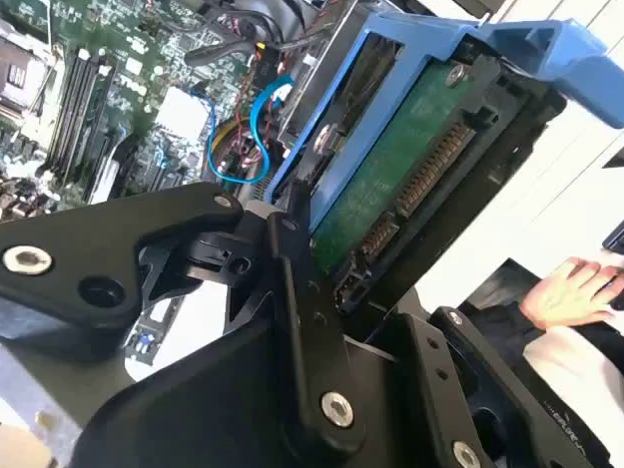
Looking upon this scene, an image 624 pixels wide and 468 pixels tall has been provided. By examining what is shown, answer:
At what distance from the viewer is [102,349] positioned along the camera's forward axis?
2.58 inches

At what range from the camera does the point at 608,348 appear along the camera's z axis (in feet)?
2.604

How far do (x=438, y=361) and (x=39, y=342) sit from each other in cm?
7.9

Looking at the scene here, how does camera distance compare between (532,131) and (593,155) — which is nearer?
(532,131)

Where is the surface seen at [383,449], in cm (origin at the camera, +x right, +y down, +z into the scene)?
(1.3, 4.0, 7.3)

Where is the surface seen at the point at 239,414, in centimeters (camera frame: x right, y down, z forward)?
(-1.2, 2.9, 6.4)

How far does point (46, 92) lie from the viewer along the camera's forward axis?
0.396 metres

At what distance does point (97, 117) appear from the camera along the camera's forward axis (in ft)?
1.326

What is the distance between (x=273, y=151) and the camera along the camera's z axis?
0.357 meters

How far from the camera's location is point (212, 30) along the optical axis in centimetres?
36.8

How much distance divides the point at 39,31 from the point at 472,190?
44.1cm

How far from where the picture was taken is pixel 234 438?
0.060 meters

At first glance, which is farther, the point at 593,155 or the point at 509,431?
the point at 593,155

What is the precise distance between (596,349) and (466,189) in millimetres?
916

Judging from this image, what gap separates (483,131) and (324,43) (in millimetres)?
221

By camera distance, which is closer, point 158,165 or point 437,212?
point 437,212

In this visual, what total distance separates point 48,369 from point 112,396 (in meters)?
0.011

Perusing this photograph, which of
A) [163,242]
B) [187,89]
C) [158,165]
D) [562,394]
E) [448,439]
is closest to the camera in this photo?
[448,439]

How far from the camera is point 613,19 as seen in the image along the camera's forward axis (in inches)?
14.81

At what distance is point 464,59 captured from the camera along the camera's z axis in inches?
3.98

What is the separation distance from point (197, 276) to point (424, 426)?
0.224ft

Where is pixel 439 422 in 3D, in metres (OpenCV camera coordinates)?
(0.024, 0.036, 0.075)

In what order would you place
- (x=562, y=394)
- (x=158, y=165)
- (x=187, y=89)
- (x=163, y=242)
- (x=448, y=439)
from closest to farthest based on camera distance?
1. (x=448, y=439)
2. (x=163, y=242)
3. (x=187, y=89)
4. (x=158, y=165)
5. (x=562, y=394)
